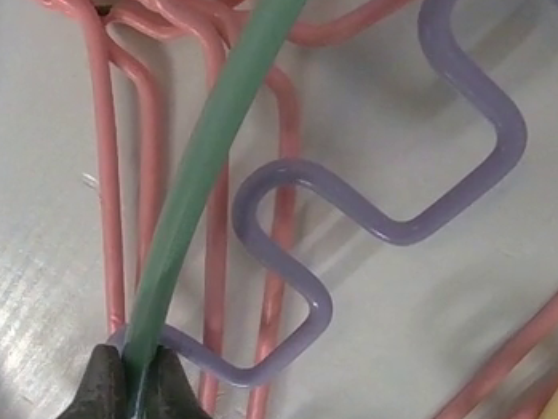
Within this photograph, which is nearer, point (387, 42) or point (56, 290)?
point (387, 42)

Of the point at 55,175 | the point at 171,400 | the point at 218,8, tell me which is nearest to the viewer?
the point at 171,400

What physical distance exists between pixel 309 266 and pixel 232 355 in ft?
0.104

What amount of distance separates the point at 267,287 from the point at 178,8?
65 millimetres

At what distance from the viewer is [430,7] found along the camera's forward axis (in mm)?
136

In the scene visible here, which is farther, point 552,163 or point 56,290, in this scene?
point 56,290

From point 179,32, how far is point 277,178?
0.035m

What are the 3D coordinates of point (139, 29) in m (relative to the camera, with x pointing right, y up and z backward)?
(-0.028, 0.036, -0.140)

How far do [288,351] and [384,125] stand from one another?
0.056 m

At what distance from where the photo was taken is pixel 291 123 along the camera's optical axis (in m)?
0.145

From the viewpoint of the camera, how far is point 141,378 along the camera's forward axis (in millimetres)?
119

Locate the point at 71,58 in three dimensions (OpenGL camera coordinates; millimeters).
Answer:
(-44, 32, -145)

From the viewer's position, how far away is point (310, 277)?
0.159 m

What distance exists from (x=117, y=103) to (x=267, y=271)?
0.050 m

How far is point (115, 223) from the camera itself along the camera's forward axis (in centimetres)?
15.6

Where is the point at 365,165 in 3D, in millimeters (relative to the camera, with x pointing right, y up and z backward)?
(17, 9, -150)

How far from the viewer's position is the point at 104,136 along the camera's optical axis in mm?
148

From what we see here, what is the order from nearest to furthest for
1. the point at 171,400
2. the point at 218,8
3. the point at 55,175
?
the point at 171,400
the point at 218,8
the point at 55,175

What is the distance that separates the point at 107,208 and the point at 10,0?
0.160 feet

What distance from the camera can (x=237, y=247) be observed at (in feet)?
0.523

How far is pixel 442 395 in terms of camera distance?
17.1 cm

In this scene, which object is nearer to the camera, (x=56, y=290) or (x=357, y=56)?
(x=357, y=56)

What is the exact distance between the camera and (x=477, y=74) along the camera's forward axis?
5.54 inches
